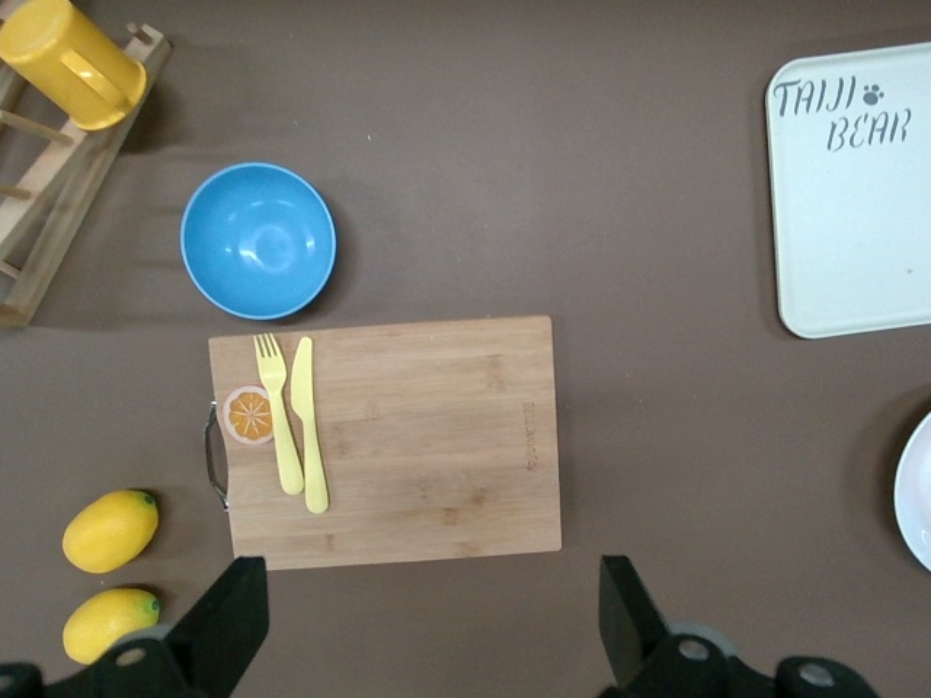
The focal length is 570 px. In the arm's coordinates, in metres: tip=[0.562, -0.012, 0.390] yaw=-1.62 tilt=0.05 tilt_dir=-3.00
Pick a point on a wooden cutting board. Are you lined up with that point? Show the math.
Wooden cutting board: pixel (438, 410)
Going straight down, the gripper lands at: (455, 364)
Error right in the picture ~ -0.018 m
Error up in the picture ~ -0.045 m
Picture right, in the arm's axes = (cos(yaw), sin(yaw)) = (cos(-1.62), sin(-1.62)) = (-0.049, -0.999)
Picture up, in the arm's axes = (-sin(yaw), cos(yaw)) = (0.999, -0.049)
Move = error right * picture right + error up * picture up = -0.018 * (-0.049, -0.999) + (-0.045) * (0.999, -0.049) = (-0.044, 0.020) m
New position = tip + move = (0.562, -0.012) + (-0.044, 0.020) = (0.518, 0.008) m
Distance to move = sqrt((-0.044)**2 + 0.020**2) = 0.048 m
Lined up (within 0.02 m)? 0.048 >= 0.02, so no
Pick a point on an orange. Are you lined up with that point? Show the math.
Orange: pixel (248, 410)
Going straight down, the gripper lands at: (455, 364)
Error right in the picture ~ -0.200 m
Error up in the picture ~ -0.040 m
Picture right, in the arm's axes = (cos(yaw), sin(yaw)) = (cos(-1.62), sin(-1.62)) = (-0.049, -0.999)
Picture up, in the arm's axes = (-sin(yaw), cos(yaw)) = (0.999, -0.049)
Move = error right * picture right + error up * picture up = -0.200 * (-0.049, -0.999) + (-0.040) * (0.999, -0.049) = (-0.030, 0.202) m
New position = tip + move = (0.562, -0.012) + (-0.030, 0.202) = (0.532, 0.190) m
Distance to move = sqrt((-0.030)**2 + 0.202**2) = 0.204 m
Lined up (within 0.02 m)? 0.204 >= 0.02, so no
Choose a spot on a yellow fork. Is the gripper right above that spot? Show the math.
Yellow fork: pixel (272, 371)
Going straight down, the gripper lands at: (455, 364)
Error right in the picture ~ -0.174 m
Error up in the picture ~ -0.003 m
Picture right, in the arm's axes = (cos(yaw), sin(yaw)) = (cos(-1.62), sin(-1.62)) = (-0.049, -0.999)
Picture up, in the arm's axes = (-sin(yaw), cos(yaw)) = (0.999, -0.049)
Move = error right * picture right + error up * picture up = -0.174 * (-0.049, -0.999) + (-0.003) * (0.999, -0.049) = (0.006, 0.174) m
New position = tip + move = (0.562, -0.012) + (0.006, 0.174) = (0.568, 0.162) m
Distance to move = sqrt(0.006**2 + 0.174**2) = 0.174 m
Lined up (within 0.02 m)? 0.174 >= 0.02, so no
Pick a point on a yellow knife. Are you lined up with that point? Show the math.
Yellow knife: pixel (301, 371)
Going straight down, the gripper lands at: (455, 364)
Error right in the picture ~ -0.147 m
Error up in the picture ~ -0.003 m
Picture right, in the arm's axes = (cos(yaw), sin(yaw)) = (cos(-1.62), sin(-1.62)) = (-0.049, -0.999)
Picture up, in the arm's axes = (-sin(yaw), cos(yaw)) = (0.999, -0.049)
Move = error right * picture right + error up * picture up = -0.147 * (-0.049, -0.999) + (-0.003) * (0.999, -0.049) = (0.004, 0.147) m
New position = tip + move = (0.562, -0.012) + (0.004, 0.147) = (0.566, 0.135) m
Distance to move = sqrt(0.004**2 + 0.147**2) = 0.147 m
Lined up (within 0.02 m)? 0.147 >= 0.02, so no
